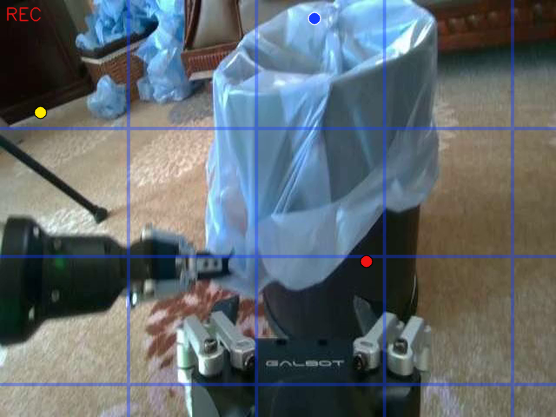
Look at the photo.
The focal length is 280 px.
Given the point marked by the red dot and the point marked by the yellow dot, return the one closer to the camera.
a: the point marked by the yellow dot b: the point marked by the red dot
b: the point marked by the red dot
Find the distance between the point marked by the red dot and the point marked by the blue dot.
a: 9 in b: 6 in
a: 9 in
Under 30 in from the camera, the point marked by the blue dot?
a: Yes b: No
a: Yes
